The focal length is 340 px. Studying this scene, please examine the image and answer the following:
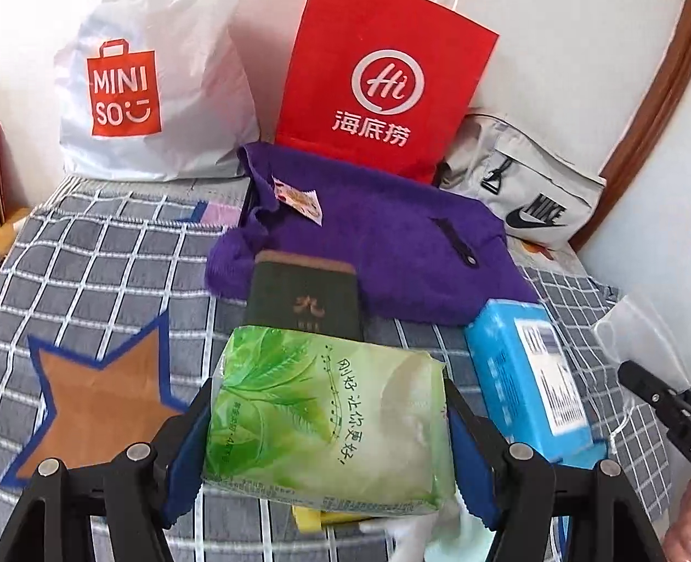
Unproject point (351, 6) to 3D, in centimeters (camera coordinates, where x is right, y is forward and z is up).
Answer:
(1.0, 27.0, 29.1)

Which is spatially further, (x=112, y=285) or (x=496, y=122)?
(x=496, y=122)

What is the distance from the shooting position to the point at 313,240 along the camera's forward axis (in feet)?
1.144

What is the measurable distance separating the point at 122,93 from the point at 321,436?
32.8 cm

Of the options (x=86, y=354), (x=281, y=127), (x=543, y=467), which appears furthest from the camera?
(x=281, y=127)

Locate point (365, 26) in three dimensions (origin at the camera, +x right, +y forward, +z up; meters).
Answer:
(0.025, 0.289, 0.277)

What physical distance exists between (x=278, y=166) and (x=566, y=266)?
0.540 meters

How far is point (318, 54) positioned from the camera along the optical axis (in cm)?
31.2

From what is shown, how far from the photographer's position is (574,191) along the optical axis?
1.565ft

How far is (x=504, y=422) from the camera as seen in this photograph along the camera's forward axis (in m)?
0.253

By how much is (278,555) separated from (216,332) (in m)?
0.170

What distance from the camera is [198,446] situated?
0.076 m

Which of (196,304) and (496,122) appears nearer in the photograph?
(196,304)

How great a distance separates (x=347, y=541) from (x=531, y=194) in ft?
1.661

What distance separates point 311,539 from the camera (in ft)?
0.557

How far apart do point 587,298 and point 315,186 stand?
1.654ft

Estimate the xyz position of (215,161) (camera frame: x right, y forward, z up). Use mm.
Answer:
(-143, 341, 135)

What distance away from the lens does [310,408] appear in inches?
3.50

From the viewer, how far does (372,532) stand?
0.603ft

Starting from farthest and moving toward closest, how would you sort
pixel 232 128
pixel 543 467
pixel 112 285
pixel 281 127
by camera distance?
pixel 281 127 > pixel 232 128 > pixel 112 285 > pixel 543 467

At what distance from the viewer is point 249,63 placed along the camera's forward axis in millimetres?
391

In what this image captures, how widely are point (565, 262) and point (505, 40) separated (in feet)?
1.376

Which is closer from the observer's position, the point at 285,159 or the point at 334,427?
the point at 334,427
